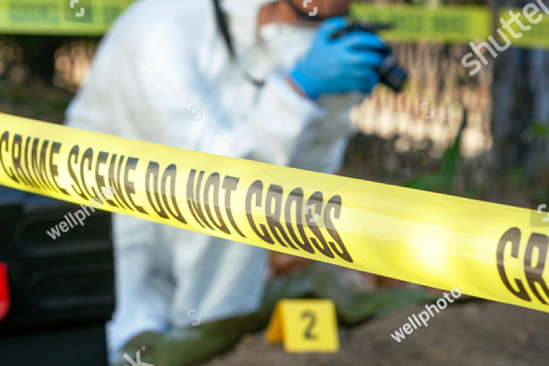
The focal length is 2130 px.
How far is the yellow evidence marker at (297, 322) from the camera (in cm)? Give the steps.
Edge pixels: (266, 331), (338, 331)
True span parallel to the image plane ≈ 24.4 cm
Span in pixels = 338 - 266 = 72 px
Depth = focal length × true span / span in pixels = 2130 × 24.4 / 72 = 721.8 cm
